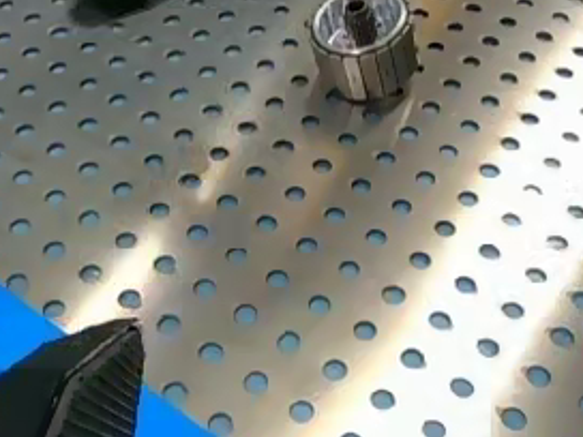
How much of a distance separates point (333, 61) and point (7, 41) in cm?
12.9

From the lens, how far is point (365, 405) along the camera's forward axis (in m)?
0.223

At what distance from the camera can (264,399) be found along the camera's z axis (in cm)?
22.6

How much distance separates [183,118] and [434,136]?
0.284 ft

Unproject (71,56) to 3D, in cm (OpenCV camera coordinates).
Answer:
(-8.2, -6.1, 31.7)

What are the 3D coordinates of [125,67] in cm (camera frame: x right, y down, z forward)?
(-6.1, -5.6, 31.3)

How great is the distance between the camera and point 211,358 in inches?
9.32

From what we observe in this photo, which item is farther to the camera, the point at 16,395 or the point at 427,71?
the point at 427,71

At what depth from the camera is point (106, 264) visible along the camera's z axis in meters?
0.256

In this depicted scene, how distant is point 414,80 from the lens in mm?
307

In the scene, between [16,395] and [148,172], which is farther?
[148,172]

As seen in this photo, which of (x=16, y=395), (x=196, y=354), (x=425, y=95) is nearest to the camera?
(x=16, y=395)

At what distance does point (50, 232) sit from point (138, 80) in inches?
2.89

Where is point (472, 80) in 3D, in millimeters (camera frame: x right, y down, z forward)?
(65, -50, 306)

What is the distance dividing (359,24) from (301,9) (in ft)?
0.182

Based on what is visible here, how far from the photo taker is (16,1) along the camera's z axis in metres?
0.338

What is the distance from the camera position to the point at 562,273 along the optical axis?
24.9 cm

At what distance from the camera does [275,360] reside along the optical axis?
0.766 feet

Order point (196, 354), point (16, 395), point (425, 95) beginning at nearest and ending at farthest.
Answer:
point (16, 395) < point (196, 354) < point (425, 95)

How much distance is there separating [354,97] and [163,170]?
7.1cm

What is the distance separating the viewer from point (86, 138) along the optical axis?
289 millimetres

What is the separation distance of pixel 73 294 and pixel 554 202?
0.494 feet
